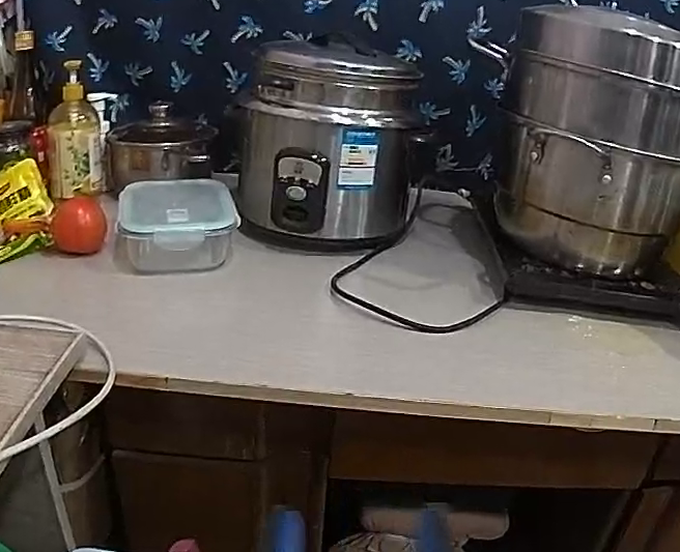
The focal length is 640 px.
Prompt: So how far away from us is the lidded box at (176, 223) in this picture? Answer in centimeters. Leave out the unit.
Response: 73.1

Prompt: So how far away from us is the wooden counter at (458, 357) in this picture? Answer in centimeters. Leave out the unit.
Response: 63.9

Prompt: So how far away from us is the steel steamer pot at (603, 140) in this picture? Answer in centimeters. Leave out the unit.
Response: 68.0

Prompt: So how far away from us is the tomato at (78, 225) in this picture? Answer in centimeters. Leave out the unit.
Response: 77.0

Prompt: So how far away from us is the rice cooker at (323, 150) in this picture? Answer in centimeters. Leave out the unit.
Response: 77.9

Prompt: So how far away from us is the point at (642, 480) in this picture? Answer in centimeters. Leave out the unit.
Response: 75.2

